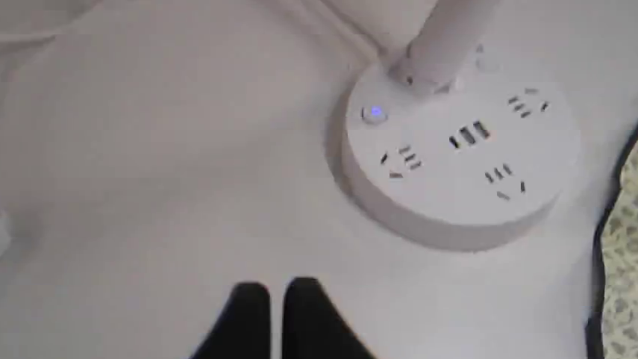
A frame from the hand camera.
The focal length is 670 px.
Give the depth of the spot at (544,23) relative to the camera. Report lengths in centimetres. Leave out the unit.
52.7
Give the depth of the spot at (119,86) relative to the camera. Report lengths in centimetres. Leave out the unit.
49.1
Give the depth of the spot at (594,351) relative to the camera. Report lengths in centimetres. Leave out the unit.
39.7
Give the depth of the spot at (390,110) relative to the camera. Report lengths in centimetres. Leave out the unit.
44.5
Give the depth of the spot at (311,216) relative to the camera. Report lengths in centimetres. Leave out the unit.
44.0
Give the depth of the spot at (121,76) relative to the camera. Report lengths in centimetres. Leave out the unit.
49.6
